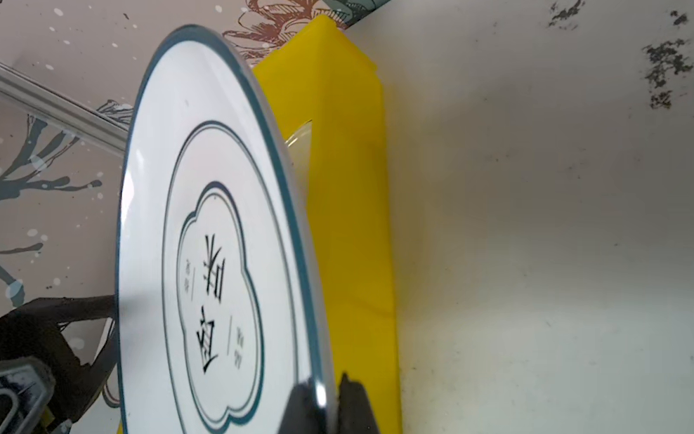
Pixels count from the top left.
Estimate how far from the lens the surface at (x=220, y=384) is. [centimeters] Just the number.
15.7
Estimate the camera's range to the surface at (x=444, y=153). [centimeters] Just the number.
40.0
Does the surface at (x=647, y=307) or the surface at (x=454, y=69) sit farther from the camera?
surface at (x=454, y=69)
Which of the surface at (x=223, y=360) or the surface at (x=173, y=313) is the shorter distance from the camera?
surface at (x=223, y=360)
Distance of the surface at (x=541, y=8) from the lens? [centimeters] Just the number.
37.6
